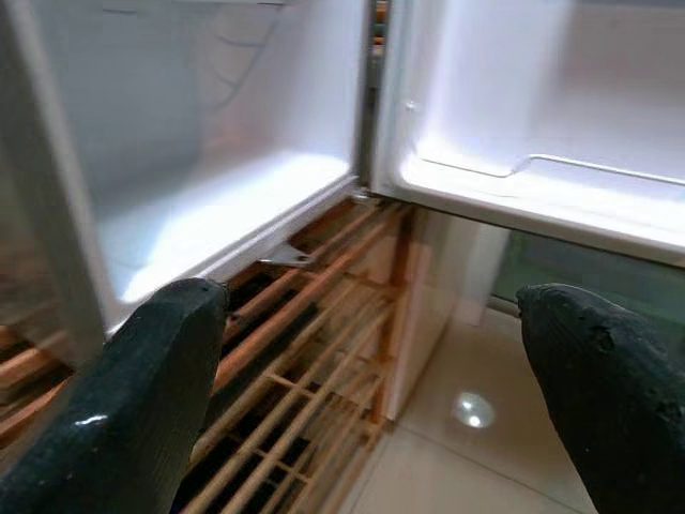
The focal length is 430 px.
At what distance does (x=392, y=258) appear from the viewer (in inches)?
29.02

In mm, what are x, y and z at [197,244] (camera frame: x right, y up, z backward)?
(-131, 7, -389)

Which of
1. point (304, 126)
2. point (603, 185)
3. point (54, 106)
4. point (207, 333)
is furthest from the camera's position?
point (304, 126)

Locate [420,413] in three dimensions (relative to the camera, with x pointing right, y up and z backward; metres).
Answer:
(0.179, -0.374, -0.997)

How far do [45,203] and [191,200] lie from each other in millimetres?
232

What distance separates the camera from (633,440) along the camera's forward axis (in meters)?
0.065

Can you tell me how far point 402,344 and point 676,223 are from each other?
0.506 meters

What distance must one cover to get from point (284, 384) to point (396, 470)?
1.584 ft

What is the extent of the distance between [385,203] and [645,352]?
1.673ft

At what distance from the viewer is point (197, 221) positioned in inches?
16.54

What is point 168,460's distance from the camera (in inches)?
2.79

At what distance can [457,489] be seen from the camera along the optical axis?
869mm

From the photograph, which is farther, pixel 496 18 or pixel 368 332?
pixel 368 332

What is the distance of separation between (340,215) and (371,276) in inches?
9.52

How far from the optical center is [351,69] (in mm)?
511

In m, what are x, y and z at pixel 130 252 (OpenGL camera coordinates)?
(-0.175, 0.000, -0.354)

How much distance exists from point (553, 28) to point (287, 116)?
1.017 feet

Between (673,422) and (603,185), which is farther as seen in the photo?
(603,185)

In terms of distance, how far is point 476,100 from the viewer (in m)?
0.464

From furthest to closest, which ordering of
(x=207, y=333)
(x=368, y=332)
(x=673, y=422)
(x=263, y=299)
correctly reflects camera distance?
(x=368, y=332), (x=263, y=299), (x=207, y=333), (x=673, y=422)

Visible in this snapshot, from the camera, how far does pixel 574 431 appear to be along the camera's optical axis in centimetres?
8.0

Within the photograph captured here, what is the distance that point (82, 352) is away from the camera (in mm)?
273

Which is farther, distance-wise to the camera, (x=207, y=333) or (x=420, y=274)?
(x=420, y=274)
